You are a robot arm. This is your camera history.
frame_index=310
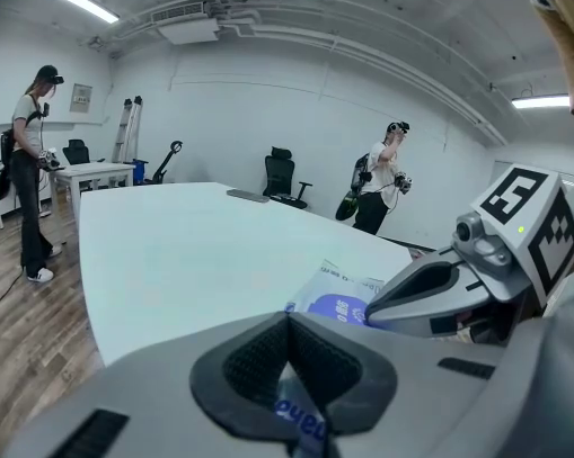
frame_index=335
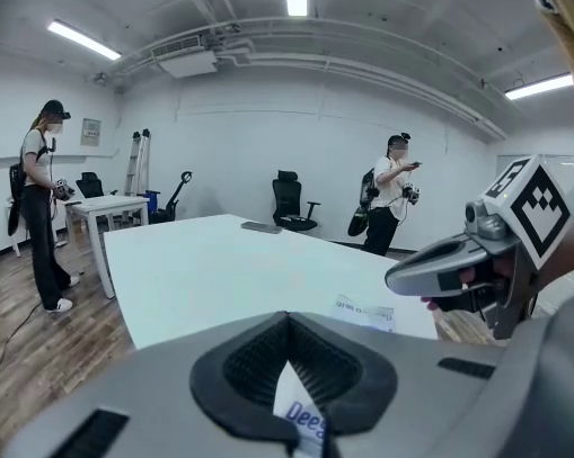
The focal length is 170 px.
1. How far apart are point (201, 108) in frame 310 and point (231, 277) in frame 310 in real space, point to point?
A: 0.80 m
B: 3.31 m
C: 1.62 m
B
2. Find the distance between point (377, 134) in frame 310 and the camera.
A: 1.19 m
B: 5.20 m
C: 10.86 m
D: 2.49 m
D
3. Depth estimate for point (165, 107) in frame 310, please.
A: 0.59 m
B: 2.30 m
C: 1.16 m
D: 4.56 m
B
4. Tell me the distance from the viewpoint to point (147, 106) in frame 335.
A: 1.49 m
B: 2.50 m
B
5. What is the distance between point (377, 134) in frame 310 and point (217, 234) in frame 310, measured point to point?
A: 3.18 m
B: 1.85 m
A
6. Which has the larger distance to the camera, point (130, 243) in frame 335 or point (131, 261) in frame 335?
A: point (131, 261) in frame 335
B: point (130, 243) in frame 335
B
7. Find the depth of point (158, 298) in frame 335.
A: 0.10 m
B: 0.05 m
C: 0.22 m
C
